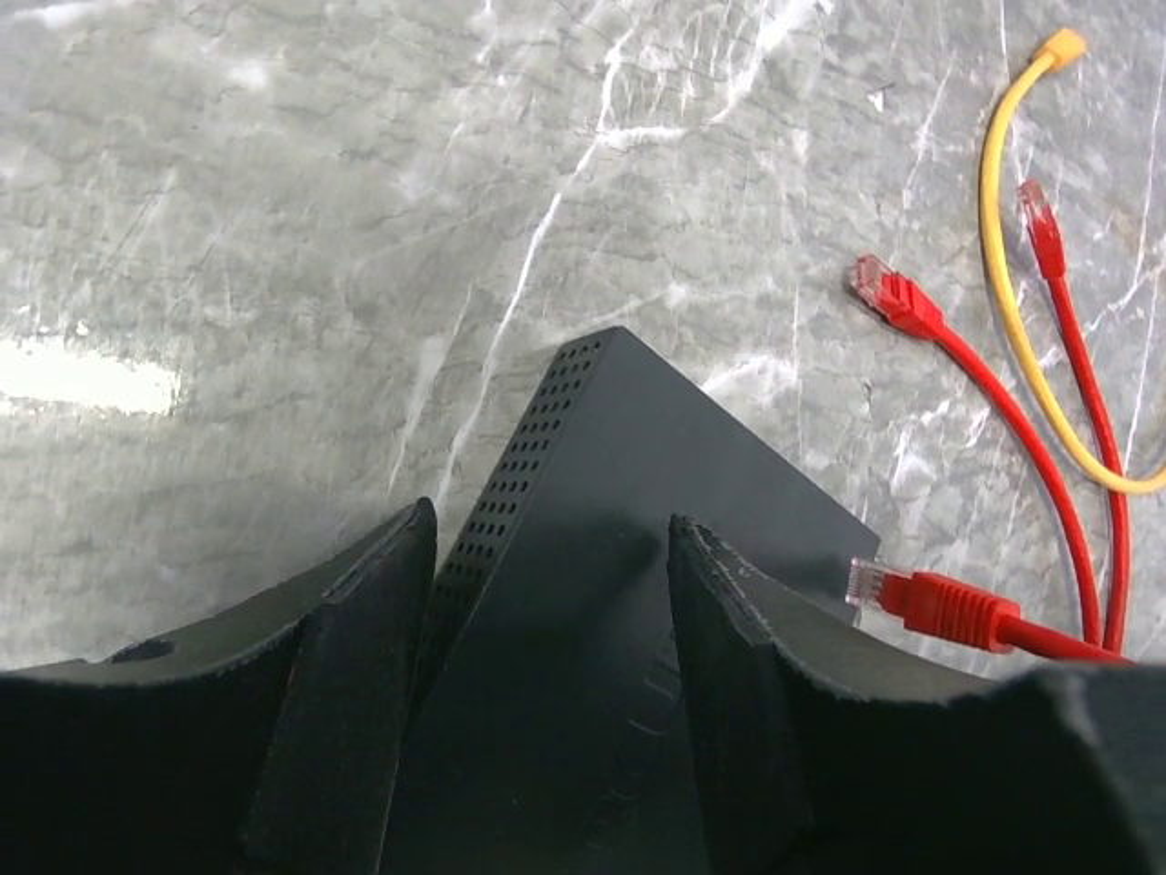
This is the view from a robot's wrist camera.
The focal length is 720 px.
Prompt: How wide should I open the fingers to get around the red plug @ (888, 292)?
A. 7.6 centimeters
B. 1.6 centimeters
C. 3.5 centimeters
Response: B

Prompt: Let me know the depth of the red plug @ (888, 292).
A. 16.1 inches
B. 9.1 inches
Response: B

